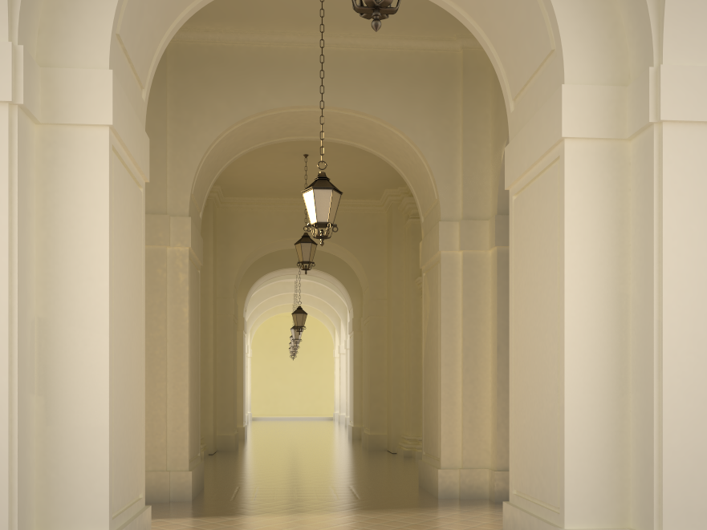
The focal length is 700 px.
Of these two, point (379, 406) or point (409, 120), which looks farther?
point (379, 406)

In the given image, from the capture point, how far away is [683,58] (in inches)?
227

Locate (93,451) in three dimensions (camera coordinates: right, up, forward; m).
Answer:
(-2.00, -1.41, 5.18)

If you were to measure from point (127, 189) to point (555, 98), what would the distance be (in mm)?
3668

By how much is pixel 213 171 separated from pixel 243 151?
68 centimetres

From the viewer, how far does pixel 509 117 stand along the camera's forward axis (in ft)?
24.3

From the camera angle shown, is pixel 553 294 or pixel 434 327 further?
pixel 434 327

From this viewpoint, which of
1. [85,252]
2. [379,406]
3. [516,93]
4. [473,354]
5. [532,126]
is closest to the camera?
[85,252]

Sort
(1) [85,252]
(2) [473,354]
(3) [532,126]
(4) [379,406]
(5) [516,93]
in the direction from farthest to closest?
(4) [379,406] → (2) [473,354] → (5) [516,93] → (3) [532,126] → (1) [85,252]

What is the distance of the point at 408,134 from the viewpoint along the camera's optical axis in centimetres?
1066

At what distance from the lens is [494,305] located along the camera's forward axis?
10.0m

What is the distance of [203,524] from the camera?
7647 millimetres

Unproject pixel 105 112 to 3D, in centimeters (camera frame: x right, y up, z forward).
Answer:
(-190, 115, 563)

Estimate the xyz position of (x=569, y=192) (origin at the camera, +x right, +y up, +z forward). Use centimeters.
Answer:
(174, 56, 591)

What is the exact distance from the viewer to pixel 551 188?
620cm

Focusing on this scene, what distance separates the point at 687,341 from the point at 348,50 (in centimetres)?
700

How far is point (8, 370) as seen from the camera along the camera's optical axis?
4858mm

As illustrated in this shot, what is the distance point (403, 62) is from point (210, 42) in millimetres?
2748

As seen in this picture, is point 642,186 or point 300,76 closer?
point 642,186

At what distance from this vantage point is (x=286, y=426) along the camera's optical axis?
3087 cm

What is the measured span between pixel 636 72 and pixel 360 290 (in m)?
17.6

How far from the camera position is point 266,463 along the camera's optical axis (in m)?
14.5

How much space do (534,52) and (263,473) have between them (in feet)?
29.4
